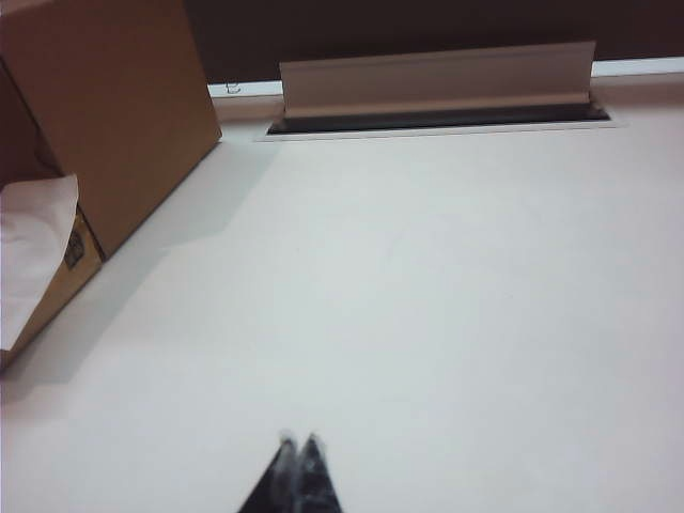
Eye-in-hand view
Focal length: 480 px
is there a cardboard box here Answer: yes
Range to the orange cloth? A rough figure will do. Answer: no orange cloth in view
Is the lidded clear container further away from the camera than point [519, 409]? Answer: no lidded clear container in this image
